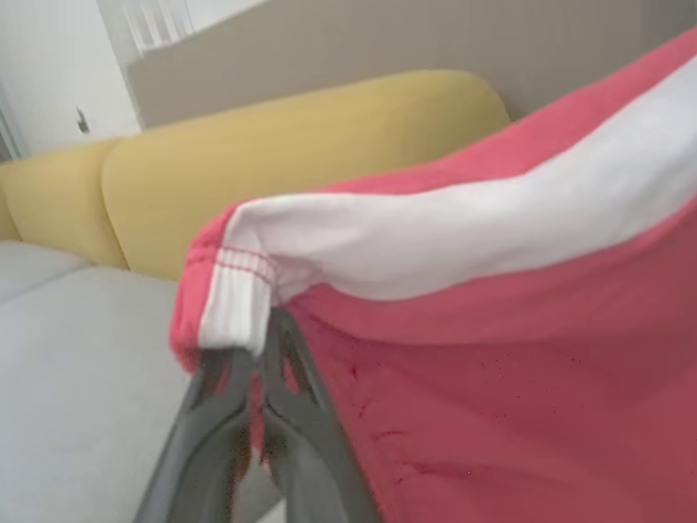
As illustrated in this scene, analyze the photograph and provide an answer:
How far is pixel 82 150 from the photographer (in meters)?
1.705

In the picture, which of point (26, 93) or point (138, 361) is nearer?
point (138, 361)

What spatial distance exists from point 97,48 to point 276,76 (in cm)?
93.7

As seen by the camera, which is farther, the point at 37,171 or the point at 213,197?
the point at 37,171

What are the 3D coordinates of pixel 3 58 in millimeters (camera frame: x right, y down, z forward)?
(-1738, -1043, 2494)

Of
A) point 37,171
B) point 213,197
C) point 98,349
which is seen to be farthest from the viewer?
point 37,171

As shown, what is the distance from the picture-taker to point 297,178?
0.894 meters

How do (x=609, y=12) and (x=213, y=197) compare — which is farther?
(x=213, y=197)

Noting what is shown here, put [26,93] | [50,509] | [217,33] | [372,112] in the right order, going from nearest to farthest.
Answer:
[50,509] → [372,112] → [217,33] → [26,93]

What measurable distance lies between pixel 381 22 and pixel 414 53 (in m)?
0.090

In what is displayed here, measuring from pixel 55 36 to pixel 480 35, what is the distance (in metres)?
1.800

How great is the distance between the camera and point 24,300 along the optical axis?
128.8 centimetres

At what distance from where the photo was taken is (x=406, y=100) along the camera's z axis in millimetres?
795

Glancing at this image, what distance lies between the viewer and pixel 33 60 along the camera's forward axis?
7.354ft

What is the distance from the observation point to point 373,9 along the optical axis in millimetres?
1041

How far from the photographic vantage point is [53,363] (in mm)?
886

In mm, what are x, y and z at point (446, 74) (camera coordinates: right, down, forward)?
(145, -284, 862)

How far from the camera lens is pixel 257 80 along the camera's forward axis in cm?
134.1

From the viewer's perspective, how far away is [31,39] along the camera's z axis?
2.164 metres

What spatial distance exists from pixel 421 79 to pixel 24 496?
0.800 metres

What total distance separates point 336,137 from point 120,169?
830 mm

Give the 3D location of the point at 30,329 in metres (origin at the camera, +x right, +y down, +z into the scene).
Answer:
(-0.685, 0.148, 1.065)

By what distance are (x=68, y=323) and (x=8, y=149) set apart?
9.087ft
